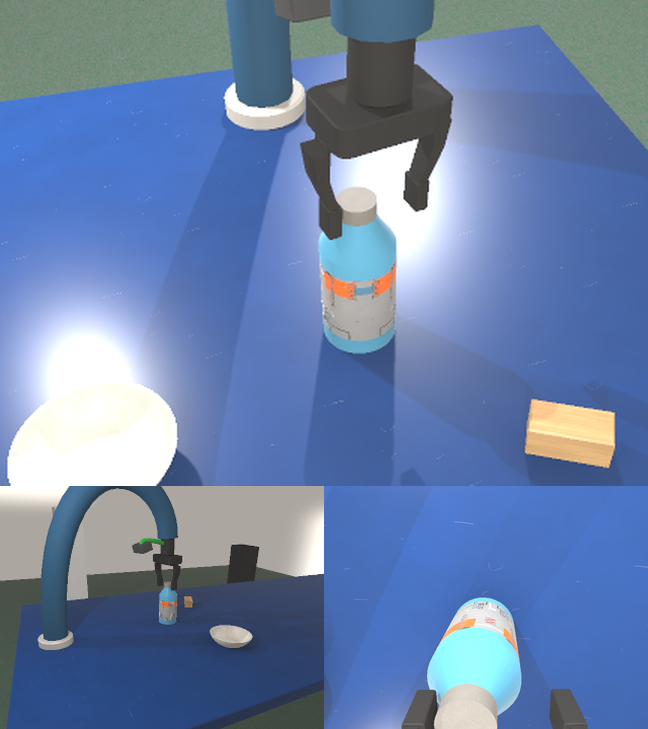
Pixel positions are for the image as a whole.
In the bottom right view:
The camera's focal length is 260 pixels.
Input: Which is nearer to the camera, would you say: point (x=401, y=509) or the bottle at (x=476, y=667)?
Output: bottle at (x=476, y=667)
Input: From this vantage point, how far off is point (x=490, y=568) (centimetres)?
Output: 23.5
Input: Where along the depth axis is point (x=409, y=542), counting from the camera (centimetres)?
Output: 23.2
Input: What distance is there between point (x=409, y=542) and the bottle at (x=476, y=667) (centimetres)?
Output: 14.4
